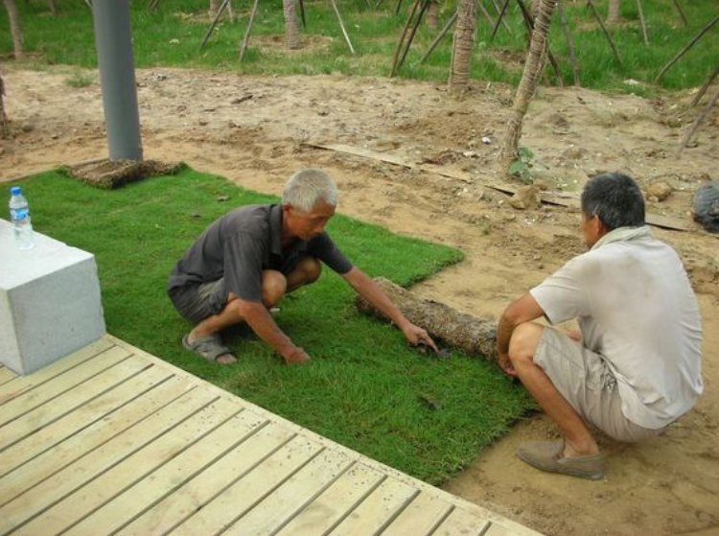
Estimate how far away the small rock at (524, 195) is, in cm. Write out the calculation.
Endpoints: (509, 199), (540, 199)
Physical span ≈ 27.8 cm
Apparent span = 540 − 509 = 31 px
Focal length ≈ 750 px
Depth = focal length × physical span / apparent span = 750 × 27.8 / 31 = 672.6 cm
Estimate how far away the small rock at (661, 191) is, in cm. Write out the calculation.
Endpoints: (645, 191), (673, 191)
Physical span ≈ 25.4 cm
Apparent span = 673 − 645 = 28 px
Depth = focal length × physical span / apparent span = 750 × 25.4 / 28 = 680.4 cm
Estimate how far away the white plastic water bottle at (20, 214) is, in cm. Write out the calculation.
Endpoints: (15, 186), (26, 249)
Physical span ≈ 31.1 cm
Apparent span = √((26 − 15)² + (249 − 186)²) = 64 px
Depth = focal length × physical span / apparent span = 750 × 31.1 / 64 = 364.5 cm
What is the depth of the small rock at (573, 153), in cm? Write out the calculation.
Endpoints: (562, 151), (583, 154)
Physical span ≈ 21.4 cm
Apparent span = √((583 − 562)² + (154 − 151)²) = 21 px
Depth = focal length × physical span / apparent span = 750 × 21.4 / 21 = 764.3 cm
